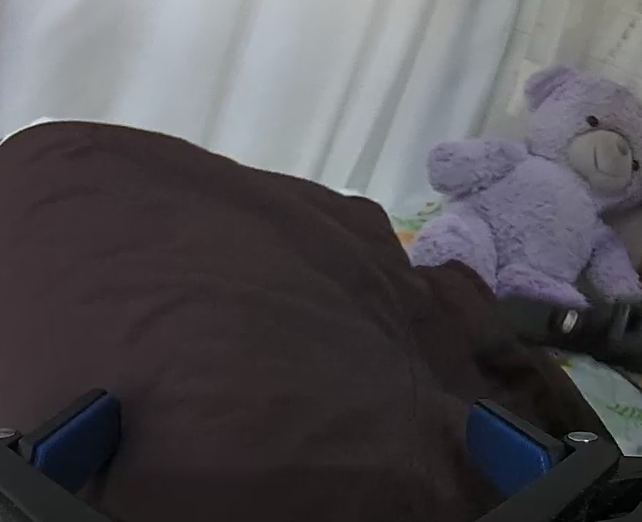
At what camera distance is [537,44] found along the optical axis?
61.3 centimetres

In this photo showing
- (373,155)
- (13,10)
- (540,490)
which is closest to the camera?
(540,490)

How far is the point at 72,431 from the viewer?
3.99 inches

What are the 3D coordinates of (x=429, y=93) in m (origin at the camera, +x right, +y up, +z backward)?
(0.141, 0.216, -0.653)

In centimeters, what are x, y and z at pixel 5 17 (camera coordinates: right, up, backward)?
(-26.9, 21.3, -36.5)

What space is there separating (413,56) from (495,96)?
0.14 meters

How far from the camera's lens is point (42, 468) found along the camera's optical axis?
8.6 cm

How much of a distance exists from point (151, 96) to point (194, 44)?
67 millimetres

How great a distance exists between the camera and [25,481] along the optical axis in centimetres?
7.2

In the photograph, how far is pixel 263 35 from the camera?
0.52 m

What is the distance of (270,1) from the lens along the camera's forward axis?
1.635 ft

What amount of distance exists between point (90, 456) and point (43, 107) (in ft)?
1.40

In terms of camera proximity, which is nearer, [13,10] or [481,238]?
[13,10]

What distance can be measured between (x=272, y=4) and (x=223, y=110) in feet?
0.41

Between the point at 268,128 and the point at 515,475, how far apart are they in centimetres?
52.2

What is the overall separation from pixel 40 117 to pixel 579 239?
22.10 inches

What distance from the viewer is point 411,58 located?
61.3cm

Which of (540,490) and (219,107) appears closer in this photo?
(540,490)

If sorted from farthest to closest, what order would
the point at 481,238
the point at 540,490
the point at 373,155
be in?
the point at 373,155
the point at 481,238
the point at 540,490

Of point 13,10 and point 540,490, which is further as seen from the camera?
point 13,10

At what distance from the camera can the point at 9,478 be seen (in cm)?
7.2

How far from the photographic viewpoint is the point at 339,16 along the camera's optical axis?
543 millimetres

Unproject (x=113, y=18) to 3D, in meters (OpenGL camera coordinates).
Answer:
(-0.188, 0.224, -0.427)
